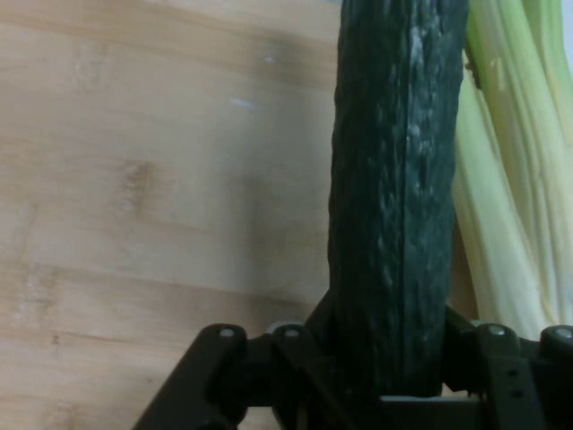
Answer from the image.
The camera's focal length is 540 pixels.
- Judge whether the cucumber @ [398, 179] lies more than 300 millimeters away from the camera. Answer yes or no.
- No
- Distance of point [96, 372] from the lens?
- 206 millimeters or so.
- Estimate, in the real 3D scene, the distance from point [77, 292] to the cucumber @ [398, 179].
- Estimated: 142 millimeters.
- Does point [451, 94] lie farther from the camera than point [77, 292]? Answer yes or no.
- No
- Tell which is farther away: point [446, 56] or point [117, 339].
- point [117, 339]
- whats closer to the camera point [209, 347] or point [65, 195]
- Point [209, 347] is nearer.
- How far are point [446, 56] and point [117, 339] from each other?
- Estimated: 156 millimeters.
